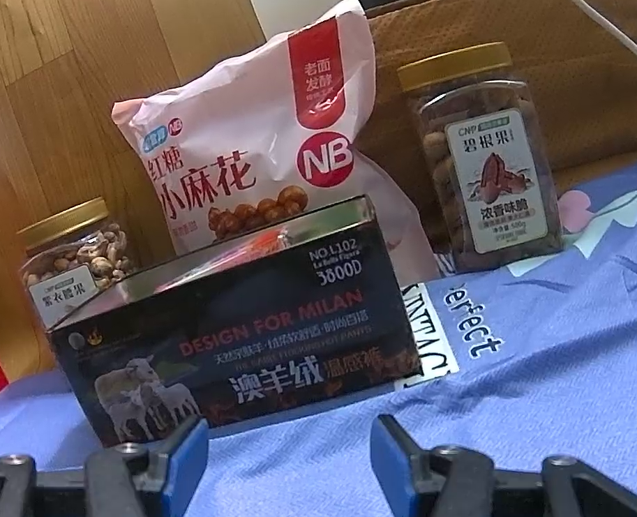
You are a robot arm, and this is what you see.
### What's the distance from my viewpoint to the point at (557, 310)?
About 263 mm.

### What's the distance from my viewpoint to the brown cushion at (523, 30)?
About 417 mm.

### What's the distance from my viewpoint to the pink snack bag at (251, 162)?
About 395 mm.

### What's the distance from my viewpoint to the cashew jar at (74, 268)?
About 401 mm.

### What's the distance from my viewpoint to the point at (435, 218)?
About 423 mm.

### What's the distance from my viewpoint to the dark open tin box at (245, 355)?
About 270 mm.

